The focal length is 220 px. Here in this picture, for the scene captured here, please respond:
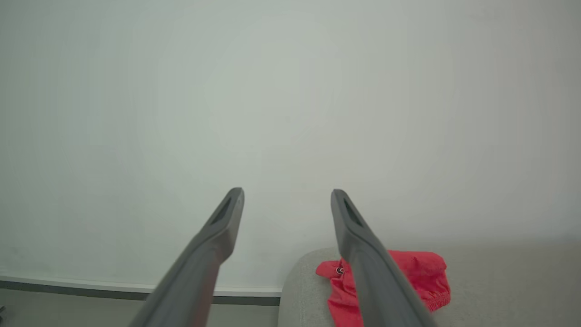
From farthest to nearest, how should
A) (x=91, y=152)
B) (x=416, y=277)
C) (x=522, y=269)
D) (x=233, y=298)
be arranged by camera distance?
(x=233, y=298)
(x=91, y=152)
(x=522, y=269)
(x=416, y=277)

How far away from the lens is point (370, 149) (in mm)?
533

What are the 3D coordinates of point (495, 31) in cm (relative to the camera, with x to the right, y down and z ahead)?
(43.2, -31.3, 42.6)

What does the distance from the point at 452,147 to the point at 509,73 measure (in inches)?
7.57

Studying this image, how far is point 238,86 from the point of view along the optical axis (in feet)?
1.60

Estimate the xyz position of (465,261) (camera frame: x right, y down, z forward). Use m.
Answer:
(0.353, 0.158, 0.425)

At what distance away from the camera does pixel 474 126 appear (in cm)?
50.0

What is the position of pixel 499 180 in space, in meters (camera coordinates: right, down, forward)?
(0.547, -0.002, 0.547)

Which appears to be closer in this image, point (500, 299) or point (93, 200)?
point (500, 299)

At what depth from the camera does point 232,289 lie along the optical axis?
718mm

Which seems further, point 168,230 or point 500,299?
point 168,230

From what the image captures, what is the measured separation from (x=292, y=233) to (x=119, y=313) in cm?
62.1

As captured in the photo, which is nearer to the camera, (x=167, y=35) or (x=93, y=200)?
(x=167, y=35)

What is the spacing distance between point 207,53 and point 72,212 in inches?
23.84

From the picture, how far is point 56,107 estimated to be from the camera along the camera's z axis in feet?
1.69

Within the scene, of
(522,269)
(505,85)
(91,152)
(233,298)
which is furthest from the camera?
(233,298)

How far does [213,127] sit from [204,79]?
0.343ft

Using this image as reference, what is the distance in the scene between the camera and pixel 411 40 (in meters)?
0.44

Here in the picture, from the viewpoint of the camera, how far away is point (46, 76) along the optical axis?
0.49 metres

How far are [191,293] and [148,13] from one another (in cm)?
59.5

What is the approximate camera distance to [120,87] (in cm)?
49.6

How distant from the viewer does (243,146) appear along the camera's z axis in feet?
1.77
